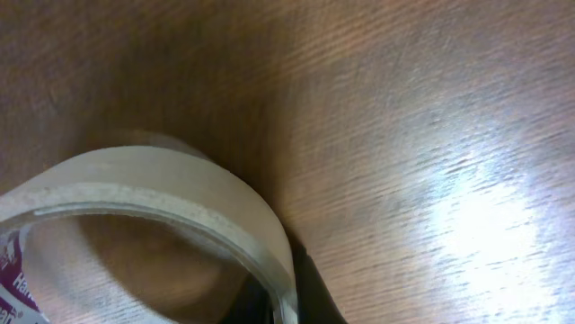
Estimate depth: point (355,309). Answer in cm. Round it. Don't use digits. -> Ten centimetres
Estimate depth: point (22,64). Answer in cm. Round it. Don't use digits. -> Eight centimetres
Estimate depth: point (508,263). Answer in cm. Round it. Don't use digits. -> Nine centimetres
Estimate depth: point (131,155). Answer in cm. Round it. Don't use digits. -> Seven centimetres
